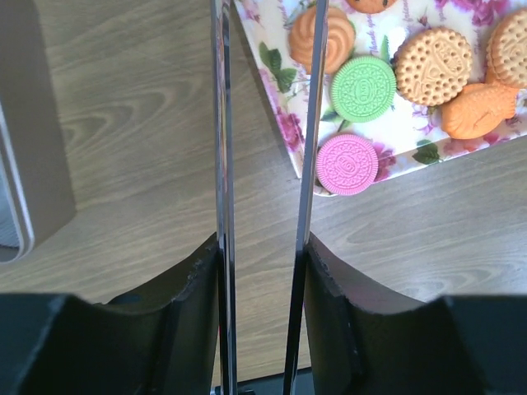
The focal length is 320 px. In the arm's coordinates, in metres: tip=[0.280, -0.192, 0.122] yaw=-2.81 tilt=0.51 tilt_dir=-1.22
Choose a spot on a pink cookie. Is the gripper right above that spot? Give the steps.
Pink cookie: at (347, 163)
Going straight down, the gripper lands at: (265, 170)
Offset right in the image ≈ 0.060 m
Offset up in the image ≈ 0.011 m
Image right, in the arm's axes = (cos(yaw), sin(yaw)) = (cos(-2.81), sin(-2.81)) = (-0.946, -0.326)
Image up, in the arm's axes = (-sin(yaw), cos(yaw)) = (0.326, -0.946)
Move = offset right * image right + offset up * image up = 0.060 * (-0.946, -0.326) + 0.011 * (0.326, -0.946) = (-0.053, -0.030) m
Target = tip + move = (0.280, -0.192) + (-0.053, -0.030) = (0.227, -0.222) m
Distance to move = sqrt((-0.053)^2 + (-0.030)^2) = 0.061 m
Lined up (within 0.02 m)? 0.061 >= 0.02, so no
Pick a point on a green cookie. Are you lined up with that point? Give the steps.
Green cookie: at (363, 87)
Going straight down, the gripper lands at: (265, 170)
Offset right in the image ≈ 0.068 m
Offset up in the image ≈ 0.062 m
Image right, in the arm's axes = (cos(yaw), sin(yaw)) = (cos(-2.81), sin(-2.81)) = (-0.946, -0.326)
Image up, in the arm's axes = (-sin(yaw), cos(yaw)) = (0.326, -0.946)
Move = offset right * image right + offset up * image up = 0.068 * (-0.946, -0.326) + 0.062 * (0.326, -0.946) = (-0.044, -0.081) m
Target = tip + move = (0.280, -0.192) + (-0.044, -0.081) = (0.236, -0.273) m
Distance to move = sqrt((-0.044)^2 + (-0.081)^2) = 0.092 m
Lined up (within 0.02 m)? 0.092 >= 0.02, so no
